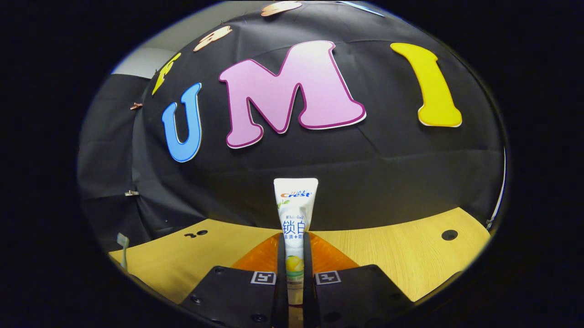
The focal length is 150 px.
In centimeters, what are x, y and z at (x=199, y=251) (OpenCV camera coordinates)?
(-31.0, 31.4, 33.5)

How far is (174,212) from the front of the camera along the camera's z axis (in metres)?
0.59

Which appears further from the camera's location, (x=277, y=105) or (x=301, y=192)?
(x=277, y=105)

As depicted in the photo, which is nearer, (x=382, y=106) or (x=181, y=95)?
(x=382, y=106)

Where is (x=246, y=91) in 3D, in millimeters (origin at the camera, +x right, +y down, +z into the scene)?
(-118, -223, 317)

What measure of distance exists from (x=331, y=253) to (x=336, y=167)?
0.25m

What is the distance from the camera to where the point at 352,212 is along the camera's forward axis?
1.161 ft

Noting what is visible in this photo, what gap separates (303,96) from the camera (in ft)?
0.95

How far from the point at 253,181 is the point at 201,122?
27.7 centimetres

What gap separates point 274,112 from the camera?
0.32 meters

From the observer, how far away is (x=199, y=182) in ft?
1.63

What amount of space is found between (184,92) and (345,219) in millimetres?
757

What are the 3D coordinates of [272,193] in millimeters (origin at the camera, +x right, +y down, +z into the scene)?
(-57, 83, 406)

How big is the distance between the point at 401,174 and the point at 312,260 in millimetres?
322

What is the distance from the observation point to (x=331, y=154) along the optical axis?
31.8cm

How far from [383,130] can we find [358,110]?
3.01 inches

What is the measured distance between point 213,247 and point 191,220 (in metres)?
0.38

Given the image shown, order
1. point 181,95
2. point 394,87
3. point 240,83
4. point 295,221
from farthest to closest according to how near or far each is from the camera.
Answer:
1. point 181,95
2. point 240,83
3. point 394,87
4. point 295,221

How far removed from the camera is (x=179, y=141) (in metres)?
0.44

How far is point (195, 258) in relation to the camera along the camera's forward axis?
29.2cm

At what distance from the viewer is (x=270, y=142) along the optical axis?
346 millimetres

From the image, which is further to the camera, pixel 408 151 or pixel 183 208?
pixel 183 208

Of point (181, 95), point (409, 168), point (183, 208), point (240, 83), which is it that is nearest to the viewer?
point (409, 168)
